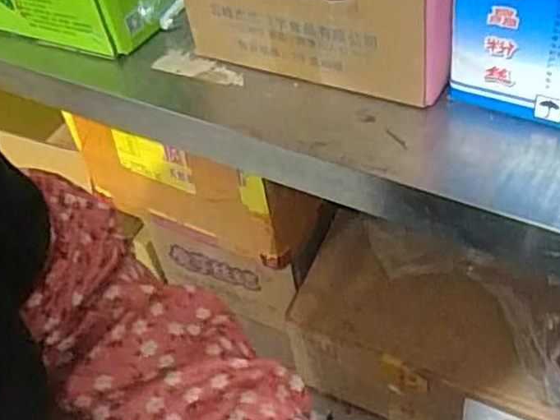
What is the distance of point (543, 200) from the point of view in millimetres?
414

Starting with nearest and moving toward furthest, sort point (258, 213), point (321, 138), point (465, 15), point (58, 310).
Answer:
point (58, 310) < point (465, 15) < point (321, 138) < point (258, 213)

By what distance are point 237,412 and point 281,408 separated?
2.4 centimetres

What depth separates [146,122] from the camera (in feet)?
1.86

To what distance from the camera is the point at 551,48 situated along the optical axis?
410mm

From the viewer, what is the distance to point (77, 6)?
571 mm

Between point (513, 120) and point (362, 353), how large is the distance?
1.102 ft

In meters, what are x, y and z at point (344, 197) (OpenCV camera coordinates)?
(0.050, -0.010, 0.489)

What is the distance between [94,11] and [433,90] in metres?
0.31

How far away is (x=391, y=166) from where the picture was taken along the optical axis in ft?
1.51

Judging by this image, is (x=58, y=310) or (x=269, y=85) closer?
(x=58, y=310)

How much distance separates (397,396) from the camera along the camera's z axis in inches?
28.77

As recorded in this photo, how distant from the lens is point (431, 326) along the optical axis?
2.189ft

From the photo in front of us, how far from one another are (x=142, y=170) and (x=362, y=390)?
0.34 m

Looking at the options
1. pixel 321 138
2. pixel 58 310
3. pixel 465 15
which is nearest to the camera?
pixel 58 310

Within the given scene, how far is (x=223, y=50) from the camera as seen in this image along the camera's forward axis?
561 millimetres

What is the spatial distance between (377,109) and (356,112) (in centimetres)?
1.6

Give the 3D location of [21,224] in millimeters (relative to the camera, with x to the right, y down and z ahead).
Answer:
(-135, 6, 357)

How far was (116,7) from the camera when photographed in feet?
1.88

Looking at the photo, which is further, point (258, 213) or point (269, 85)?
point (258, 213)

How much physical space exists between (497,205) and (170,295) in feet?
0.71

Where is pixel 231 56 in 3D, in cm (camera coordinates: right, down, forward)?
(-4.2, -13.5, 55.8)
